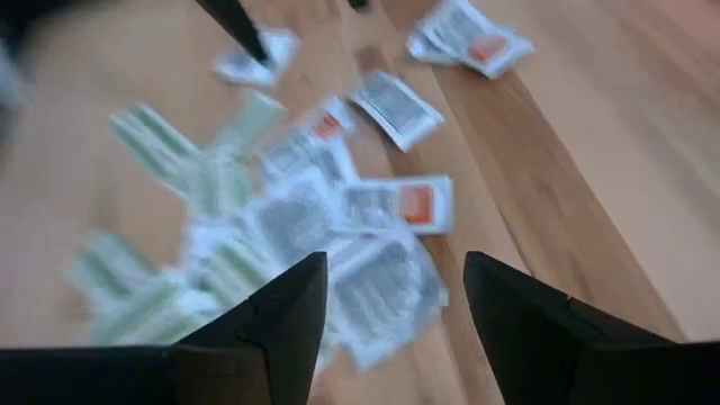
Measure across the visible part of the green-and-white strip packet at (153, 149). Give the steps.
Physical size ≈ 3.3 cm
Edge pixels: (140, 163), (174, 129)
Size in pixels = sqrt((174 - 140)^2 + (163 - 129)^2) = 48 px
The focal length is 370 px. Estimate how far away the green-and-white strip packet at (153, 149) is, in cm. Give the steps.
Distance = focal length * physical size / size in pixels = 370 * 3.3 / 48 = 25.4 cm
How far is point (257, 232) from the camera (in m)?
0.20
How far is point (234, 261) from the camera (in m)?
0.20
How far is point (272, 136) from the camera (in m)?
0.24
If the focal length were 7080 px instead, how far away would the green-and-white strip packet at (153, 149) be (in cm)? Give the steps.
Distance = focal length * physical size / size in pixels = 7080 * 3.3 / 48 = 486.8 cm
